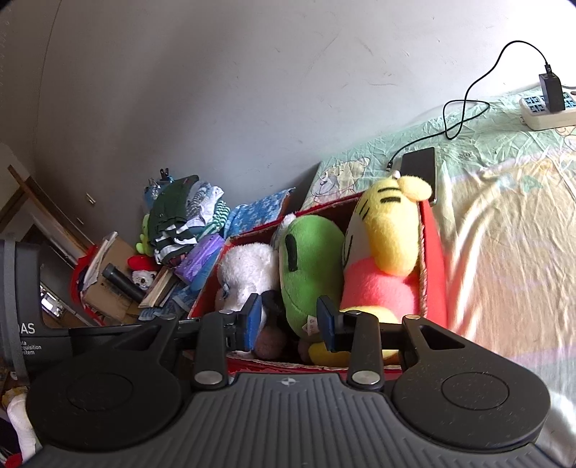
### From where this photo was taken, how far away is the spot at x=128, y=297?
1095 mm.

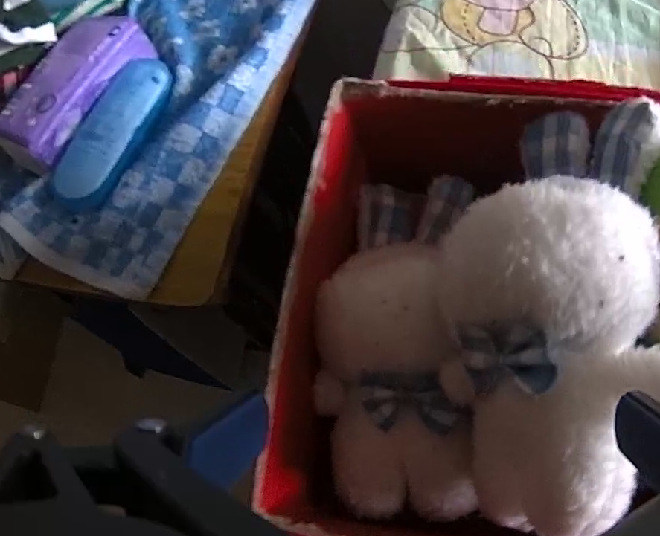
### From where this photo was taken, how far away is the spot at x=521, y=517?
169 mm.

